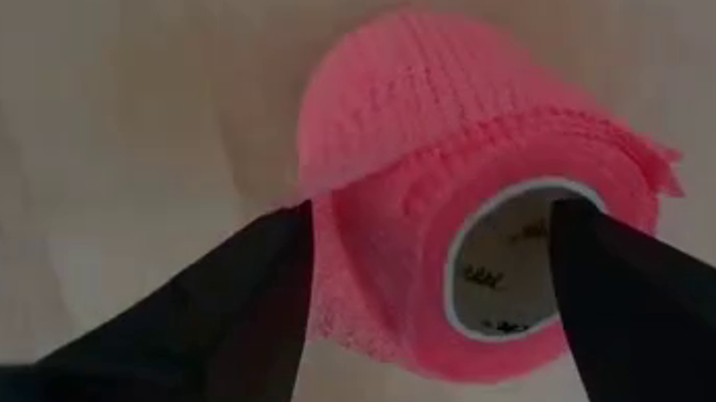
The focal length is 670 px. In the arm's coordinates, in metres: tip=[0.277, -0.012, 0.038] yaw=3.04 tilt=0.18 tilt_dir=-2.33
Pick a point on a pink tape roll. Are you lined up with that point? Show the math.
Pink tape roll: pixel (450, 139)
Spot straight below the gripper: (431, 229)
Gap right in the picture ≈ 0.002 m
Gap up in the picture ≈ 0.016 m
Picture right, in the arm's axes = (cos(yaw), sin(yaw)) = (cos(3.04), sin(3.04)) = (-0.995, 0.101)
Picture up, in the arm's axes = (-sin(yaw), cos(yaw)) = (-0.101, -0.995)
Move = gap right × picture right + gap up × picture up = 0.002 × (-0.995, 0.101) + 0.016 × (-0.101, -0.995) = (-0.004, -0.016) m
Goal = tip + move = (0.277, -0.012) + (-0.004, -0.016) = (0.273, -0.028) m
Distance to move = √((-0.004)² + (-0.016)²) = 0.016 m
Lined up (within 0.02 m)? 0.016 < 0.02, so yes
